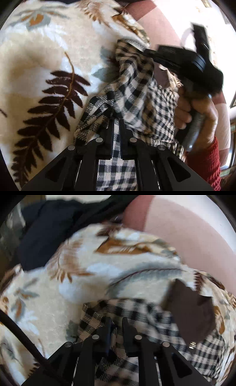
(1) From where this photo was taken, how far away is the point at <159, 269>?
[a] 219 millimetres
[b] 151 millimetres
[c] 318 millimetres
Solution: a
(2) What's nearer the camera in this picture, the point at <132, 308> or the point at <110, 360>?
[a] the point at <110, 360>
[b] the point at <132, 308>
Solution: a
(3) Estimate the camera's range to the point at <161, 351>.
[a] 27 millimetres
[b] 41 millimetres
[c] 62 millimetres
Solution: c
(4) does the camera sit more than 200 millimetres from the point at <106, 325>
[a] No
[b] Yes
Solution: a
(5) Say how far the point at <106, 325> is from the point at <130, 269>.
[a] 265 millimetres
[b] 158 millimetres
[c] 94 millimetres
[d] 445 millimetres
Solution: b
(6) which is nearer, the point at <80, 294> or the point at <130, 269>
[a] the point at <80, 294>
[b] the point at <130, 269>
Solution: a
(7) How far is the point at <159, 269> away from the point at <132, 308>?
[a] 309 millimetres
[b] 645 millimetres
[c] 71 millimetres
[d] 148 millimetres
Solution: d
